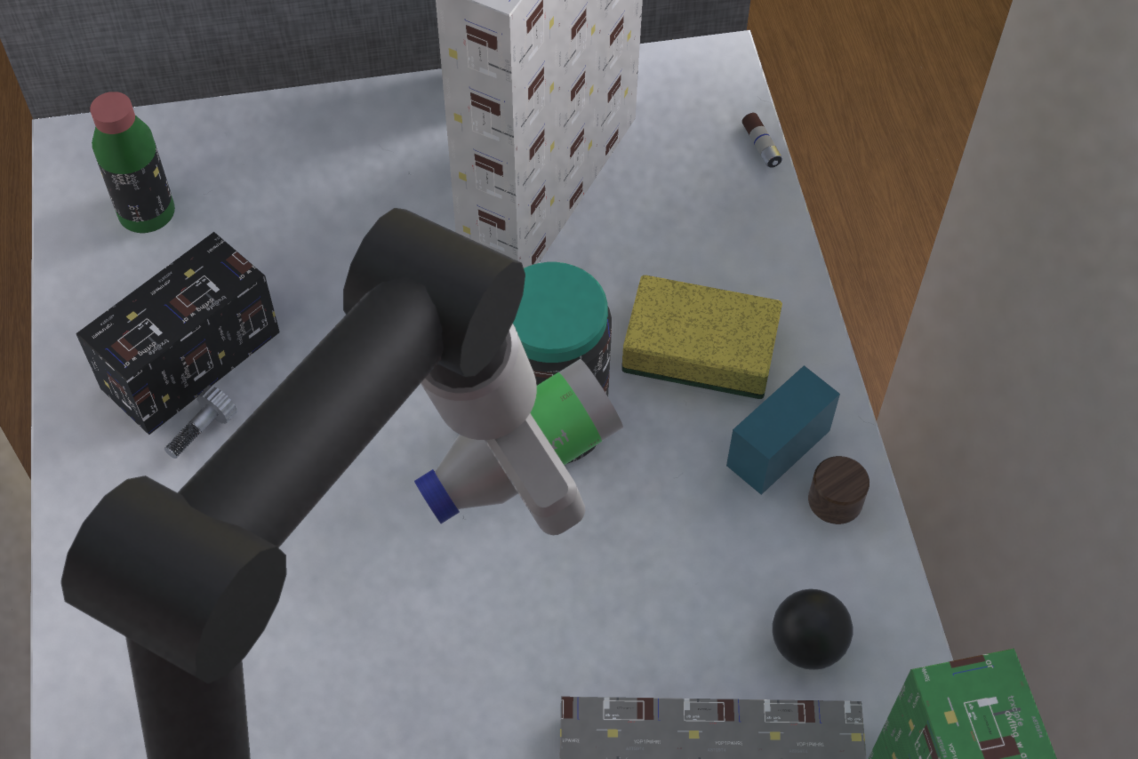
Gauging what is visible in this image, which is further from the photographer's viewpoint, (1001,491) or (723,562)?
(1001,491)

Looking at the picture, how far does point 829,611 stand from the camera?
1.057 m

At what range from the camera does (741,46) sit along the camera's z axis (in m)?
1.397

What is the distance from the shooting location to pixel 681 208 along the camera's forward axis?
130.1 cm

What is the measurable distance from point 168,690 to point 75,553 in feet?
0.244

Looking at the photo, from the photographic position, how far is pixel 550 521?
851 millimetres

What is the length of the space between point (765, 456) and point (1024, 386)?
20.95 inches

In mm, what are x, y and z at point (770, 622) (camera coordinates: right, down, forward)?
(138, 166, 1109)

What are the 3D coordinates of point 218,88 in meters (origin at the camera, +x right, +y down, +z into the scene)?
(-0.305, -0.254, 1.411)

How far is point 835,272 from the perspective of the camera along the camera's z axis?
2262mm

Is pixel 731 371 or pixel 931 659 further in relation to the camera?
pixel 731 371

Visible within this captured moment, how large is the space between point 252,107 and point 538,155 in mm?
318

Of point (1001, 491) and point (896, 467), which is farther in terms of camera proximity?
point (896, 467)

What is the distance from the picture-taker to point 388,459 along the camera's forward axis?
1.176m

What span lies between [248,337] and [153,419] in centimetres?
9.2

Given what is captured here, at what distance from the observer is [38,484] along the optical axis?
1.163 m

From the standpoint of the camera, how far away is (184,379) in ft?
3.853
